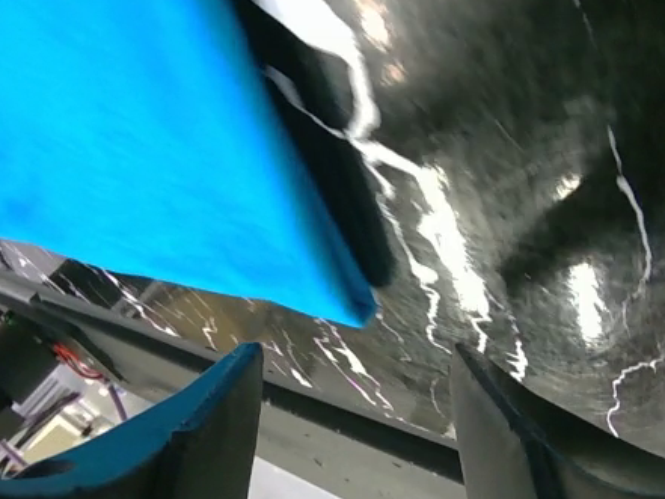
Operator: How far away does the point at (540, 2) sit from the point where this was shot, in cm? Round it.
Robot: 9 centimeters.
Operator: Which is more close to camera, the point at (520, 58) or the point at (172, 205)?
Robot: The point at (520, 58).
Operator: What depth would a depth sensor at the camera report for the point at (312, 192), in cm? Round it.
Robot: 14 centimeters.
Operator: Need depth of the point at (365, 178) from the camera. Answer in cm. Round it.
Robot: 14 centimeters.
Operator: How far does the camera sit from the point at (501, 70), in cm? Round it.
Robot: 10 centimeters.
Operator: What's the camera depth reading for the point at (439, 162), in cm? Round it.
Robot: 12 centimeters.
